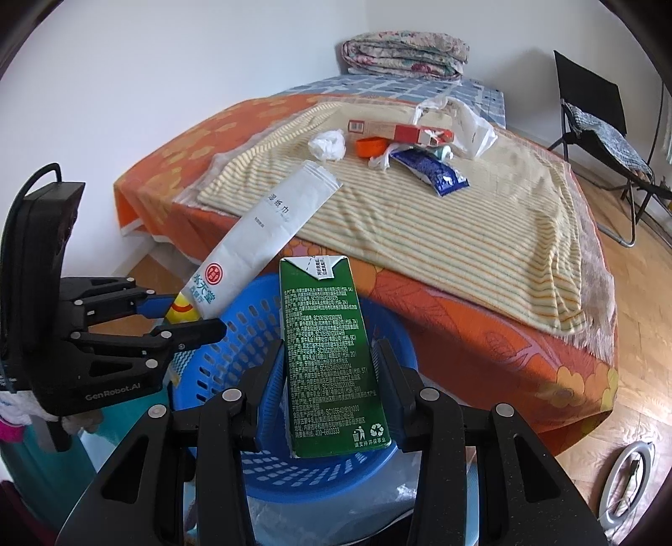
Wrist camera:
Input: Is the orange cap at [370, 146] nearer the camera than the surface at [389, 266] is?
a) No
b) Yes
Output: a) No
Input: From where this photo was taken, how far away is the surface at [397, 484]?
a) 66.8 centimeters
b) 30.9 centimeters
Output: b) 30.9 centimeters
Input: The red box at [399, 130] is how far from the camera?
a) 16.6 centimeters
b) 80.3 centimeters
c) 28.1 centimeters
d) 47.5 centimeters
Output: c) 28.1 centimeters
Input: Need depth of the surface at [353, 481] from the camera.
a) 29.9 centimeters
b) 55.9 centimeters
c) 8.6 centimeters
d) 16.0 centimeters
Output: d) 16.0 centimeters
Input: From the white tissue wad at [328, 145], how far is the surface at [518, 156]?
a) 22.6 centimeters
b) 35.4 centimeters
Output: b) 35.4 centimeters
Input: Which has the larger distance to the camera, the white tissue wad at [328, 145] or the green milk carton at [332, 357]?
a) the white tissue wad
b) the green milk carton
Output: a) the white tissue wad
